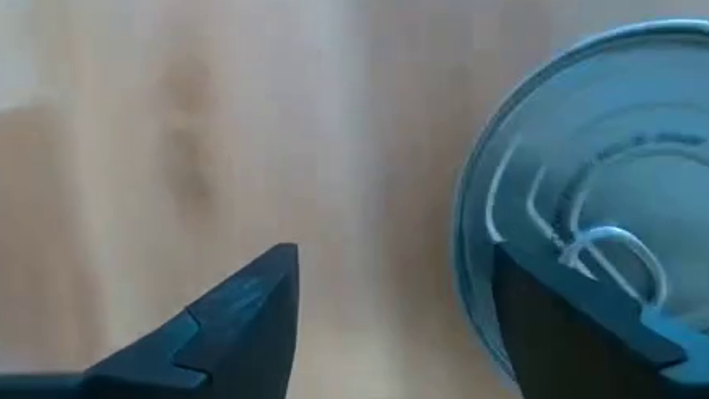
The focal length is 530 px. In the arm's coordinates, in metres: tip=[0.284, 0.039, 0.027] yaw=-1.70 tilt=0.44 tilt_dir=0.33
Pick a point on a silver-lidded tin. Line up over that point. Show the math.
Silver-lidded tin: at (665, 163)
Going straight down, the gripper lands at: (417, 245)
Gap right in the picture ~ 0.062 m
Gap up in the picture ~ 0.021 m
Picture right, in the arm's axes = (cos(yaw), sin(yaw)) = (cos(-1.70), sin(-1.70)) = (-0.129, -0.992)
Picture up, in the arm's axes = (-sin(yaw), cos(yaw)) = (0.992, -0.129)
Move = gap right * picture right + gap up * picture up = 0.062 * (-0.129, -0.992) + 0.021 * (0.992, -0.129) = (0.013, -0.064) m
Goal = tip + move = (0.284, 0.039) + (0.013, -0.064) = (0.297, -0.025) m
Length of the move = sqrt(0.013**2 + (-0.064)**2) = 0.065 m
Already lined up (within 0.02 m)? 0.065 >= 0.02, so no
